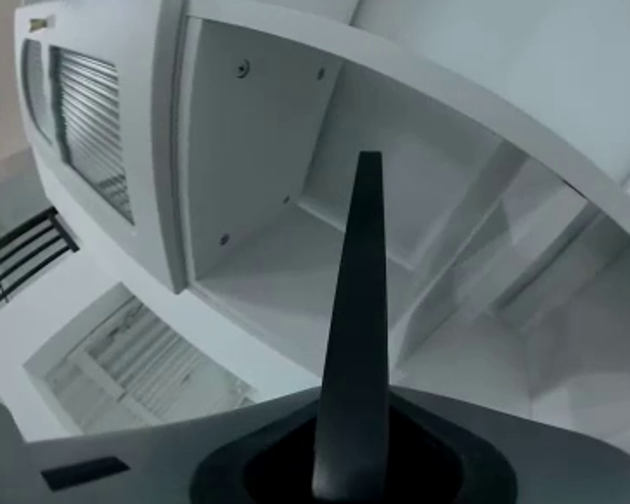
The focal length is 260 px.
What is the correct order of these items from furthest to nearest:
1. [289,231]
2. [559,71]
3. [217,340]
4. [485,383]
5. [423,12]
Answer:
1. [217,340]
2. [289,231]
3. [485,383]
4. [423,12]
5. [559,71]

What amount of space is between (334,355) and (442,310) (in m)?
0.128

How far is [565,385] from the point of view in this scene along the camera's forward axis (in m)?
0.221

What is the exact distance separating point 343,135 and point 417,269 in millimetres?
238

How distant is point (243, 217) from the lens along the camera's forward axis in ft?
1.082

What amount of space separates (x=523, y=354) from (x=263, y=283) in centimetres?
42.0

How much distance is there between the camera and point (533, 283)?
31.7 centimetres

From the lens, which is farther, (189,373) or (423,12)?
(189,373)

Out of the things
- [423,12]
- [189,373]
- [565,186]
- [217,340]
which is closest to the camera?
[565,186]

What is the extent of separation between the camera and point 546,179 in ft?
0.347

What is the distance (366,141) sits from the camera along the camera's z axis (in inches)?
14.01

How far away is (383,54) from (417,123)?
0.244 metres

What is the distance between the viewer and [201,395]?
4293 mm

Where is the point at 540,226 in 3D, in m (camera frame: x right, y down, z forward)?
(0.112, -0.014, 0.100)

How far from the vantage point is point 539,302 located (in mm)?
321

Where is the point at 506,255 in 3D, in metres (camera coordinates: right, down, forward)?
(0.104, 0.002, 0.119)

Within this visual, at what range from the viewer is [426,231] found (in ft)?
1.235

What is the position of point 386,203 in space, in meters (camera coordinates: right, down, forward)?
(0.109, -0.076, 0.388)

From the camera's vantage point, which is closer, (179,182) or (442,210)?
(179,182)

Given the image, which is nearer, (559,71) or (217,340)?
(559,71)

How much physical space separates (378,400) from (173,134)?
22.7 centimetres

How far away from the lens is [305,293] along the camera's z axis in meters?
0.332

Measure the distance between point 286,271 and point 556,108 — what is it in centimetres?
40.2
